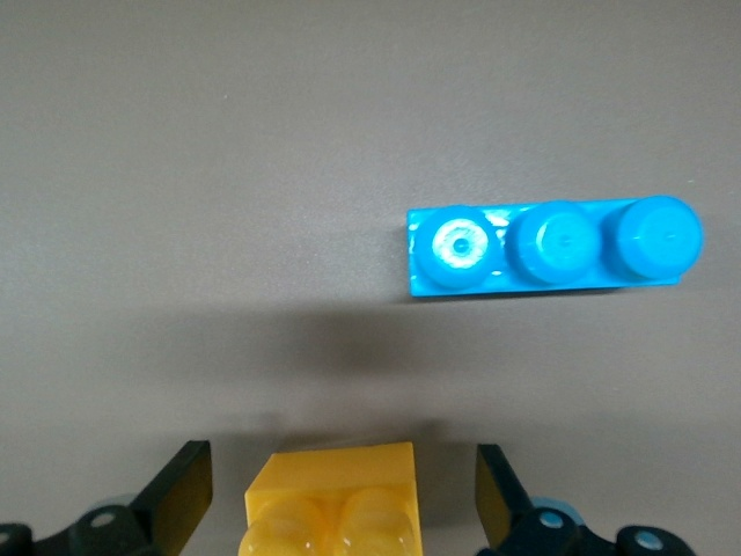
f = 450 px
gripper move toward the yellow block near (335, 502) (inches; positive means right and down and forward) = [0, 1, 0]
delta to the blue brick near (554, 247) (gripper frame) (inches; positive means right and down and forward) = [3, -3, -1]
